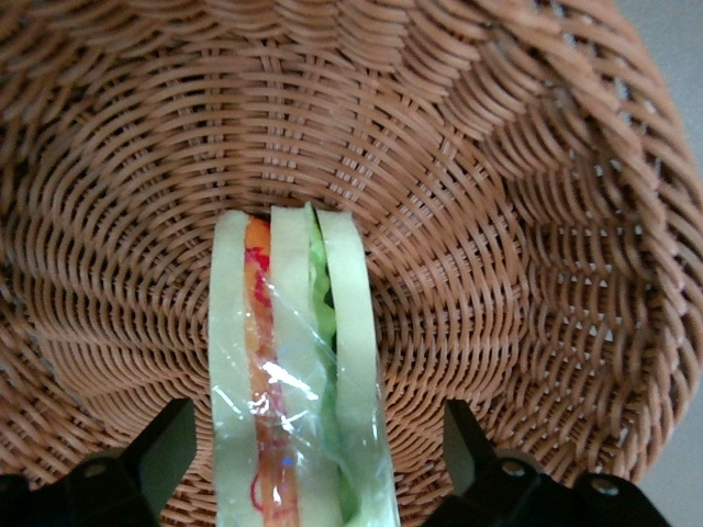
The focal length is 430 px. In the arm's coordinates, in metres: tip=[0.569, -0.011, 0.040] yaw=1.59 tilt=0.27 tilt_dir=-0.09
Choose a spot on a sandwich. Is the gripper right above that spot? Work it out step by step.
Sandwich: pixel (294, 384)
Spot straight below the gripper: (322, 405)
Error right in the picture ≈ -0.004 m
Error up in the picture ≈ 0.034 m
Picture right, in the arm's axes = (cos(yaw), sin(yaw)) = (cos(1.59), sin(1.59)) = (-0.019, 1.000)
Picture up, in the arm's axes = (-sin(yaw), cos(yaw)) = (-1.000, -0.019)
Move = error right × picture right + error up × picture up = -0.004 × (-0.019, 1.000) + 0.034 × (-1.000, -0.019) = (-0.034, -0.005) m
New position = tip + move = (0.569, -0.011) + (-0.034, -0.005) = (0.535, -0.016) m
Length of the move = √((-0.034)² + (-0.005)²) = 0.034 m
Lined up (within 0.02 m)? 0.034 ≥ 0.02, so no
